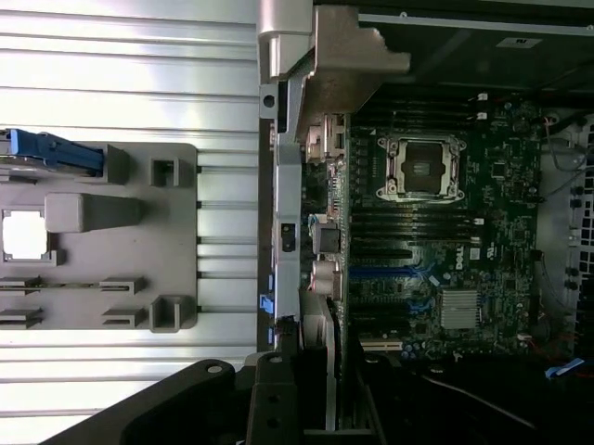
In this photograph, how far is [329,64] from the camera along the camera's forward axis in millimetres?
93

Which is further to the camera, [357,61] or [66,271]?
[66,271]

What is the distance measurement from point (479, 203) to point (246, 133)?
10.80 inches

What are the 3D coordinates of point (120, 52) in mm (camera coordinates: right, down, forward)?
(-191, -190, 393)

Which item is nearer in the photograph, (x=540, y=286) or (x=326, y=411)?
(x=326, y=411)

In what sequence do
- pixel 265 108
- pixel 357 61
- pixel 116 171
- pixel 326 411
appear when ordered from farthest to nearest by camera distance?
pixel 116 171
pixel 265 108
pixel 326 411
pixel 357 61

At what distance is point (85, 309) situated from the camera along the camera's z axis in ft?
1.310

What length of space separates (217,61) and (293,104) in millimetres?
189

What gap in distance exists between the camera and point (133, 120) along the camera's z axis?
1.306ft

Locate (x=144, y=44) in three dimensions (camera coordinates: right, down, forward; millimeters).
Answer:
(-165, -198, 394)

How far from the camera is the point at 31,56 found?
0.388 m

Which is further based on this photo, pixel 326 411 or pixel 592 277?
pixel 592 277

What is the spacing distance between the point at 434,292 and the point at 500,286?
8.0 centimetres

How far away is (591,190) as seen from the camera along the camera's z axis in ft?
1.370

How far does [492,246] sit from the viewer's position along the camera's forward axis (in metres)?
0.416

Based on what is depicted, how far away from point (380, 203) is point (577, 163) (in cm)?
24.5

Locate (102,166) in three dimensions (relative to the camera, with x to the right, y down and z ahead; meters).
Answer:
(-0.190, -0.060, 0.357)

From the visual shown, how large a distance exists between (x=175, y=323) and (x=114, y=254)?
0.106 meters

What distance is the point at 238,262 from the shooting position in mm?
415

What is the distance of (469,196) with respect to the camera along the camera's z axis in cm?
41.1

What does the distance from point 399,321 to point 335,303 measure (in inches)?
11.93

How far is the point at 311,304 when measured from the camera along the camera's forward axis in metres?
0.140

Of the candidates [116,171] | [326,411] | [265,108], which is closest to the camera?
[326,411]
